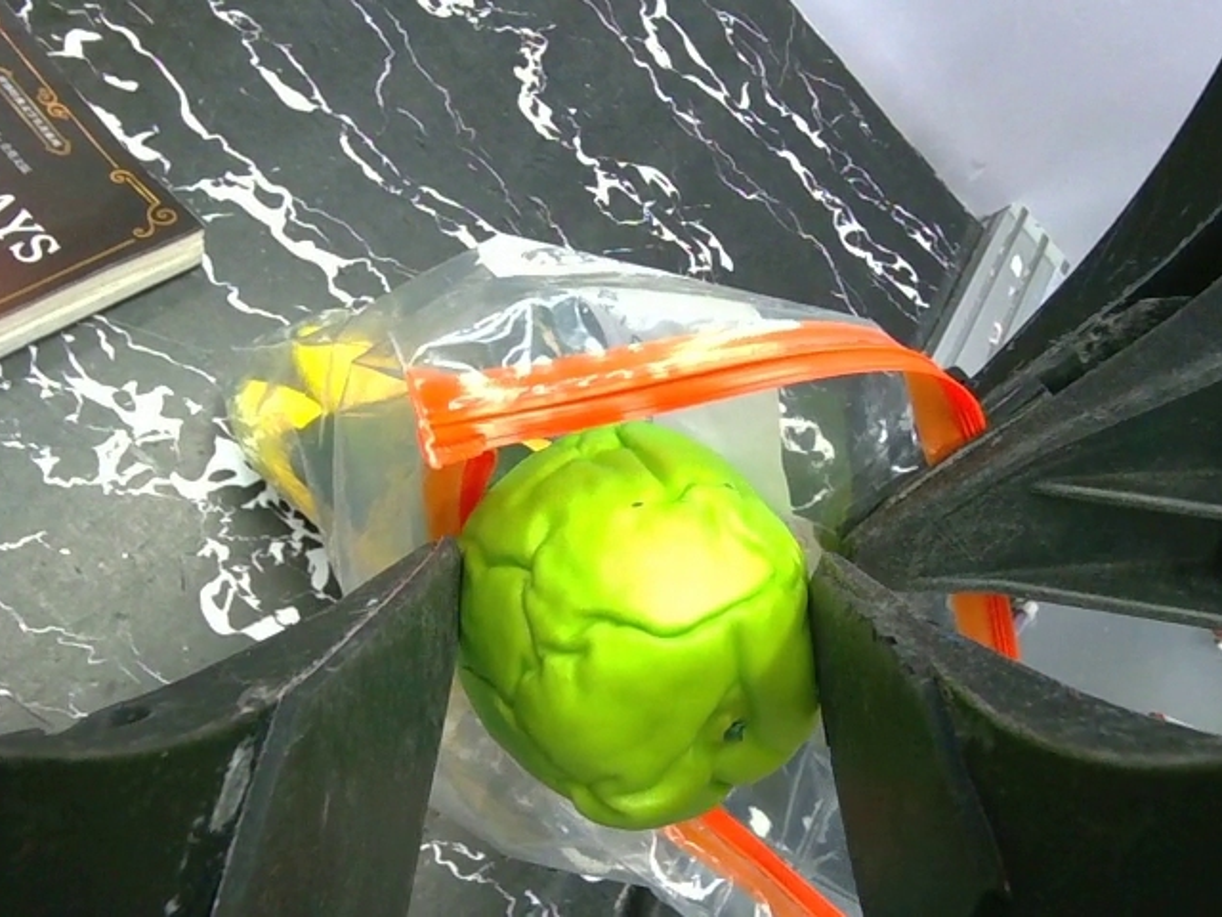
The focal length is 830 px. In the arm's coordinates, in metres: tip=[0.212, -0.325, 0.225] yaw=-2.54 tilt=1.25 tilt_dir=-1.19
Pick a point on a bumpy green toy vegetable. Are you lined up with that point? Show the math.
Bumpy green toy vegetable: at (638, 673)
Going straight down, the gripper lands at: (633, 570)
Error right in the picture ≈ -0.010 m
Error up in the picture ≈ -0.020 m
Picture right, in the arm's axes = (cos(yaw), sin(yaw)) = (cos(-2.54), sin(-2.54)) = (-0.824, -0.566)
Picture up, in the arm's axes = (-sin(yaw), cos(yaw)) = (0.566, -0.824)
Move = error right × picture right + error up × picture up = -0.010 × (-0.824, -0.566) + (-0.020) × (0.566, -0.824) = (-0.003, 0.022) m
Target = tip + move = (0.212, -0.325) + (-0.003, 0.022) = (0.209, -0.303) m
Length of the move = √((-0.003)² + 0.022²) = 0.022 m
Lined up (within 0.02 m)? 0.022 ≥ 0.02, so no
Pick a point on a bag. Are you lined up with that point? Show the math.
Bag: at (690, 362)
Going straight down, the gripper lands at: (633, 570)
Error right in the picture ≈ -0.011 m, after correcting for the viewing angle (in raw pixels, the point is right of the landing spot)
Error up in the picture ≈ 0.025 m
Picture right, in the arm's axes = (cos(yaw), sin(yaw)) = (cos(-2.54), sin(-2.54)) = (-0.824, -0.566)
Picture up, in the arm's axes = (-sin(yaw), cos(yaw)) = (0.566, -0.824)
Move = error right × picture right + error up × picture up = -0.011 × (-0.824, -0.566) + 0.025 × (0.566, -0.824) = (0.023, -0.014) m
Target = tip + move = (0.212, -0.325) + (0.023, -0.014) = (0.235, -0.339) m
Length of the move = √(0.023² + (-0.014)²) = 0.027 m
Lined up (within 0.02 m)? 0.027 ≥ 0.02, so no
